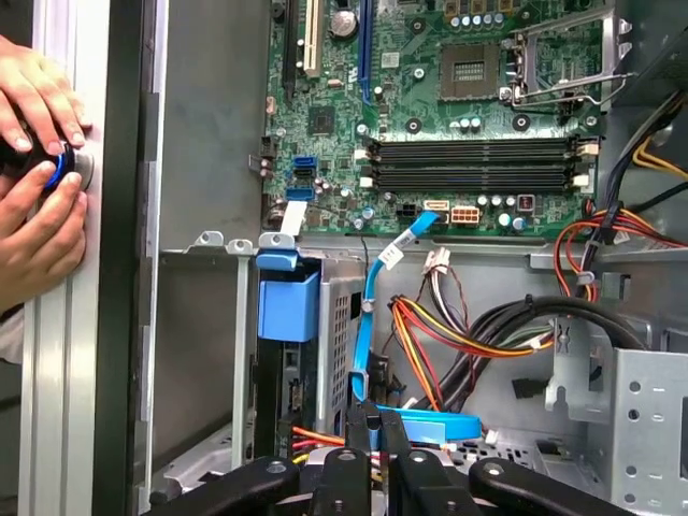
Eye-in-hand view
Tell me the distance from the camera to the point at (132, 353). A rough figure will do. 19 cm.
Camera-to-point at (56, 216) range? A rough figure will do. 38 cm.
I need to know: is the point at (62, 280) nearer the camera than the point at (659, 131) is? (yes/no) No.
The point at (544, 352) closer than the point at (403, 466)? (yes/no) No.
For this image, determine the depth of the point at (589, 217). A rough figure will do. 26 cm.
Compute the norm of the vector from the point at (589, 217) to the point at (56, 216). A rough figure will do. 42 cm.
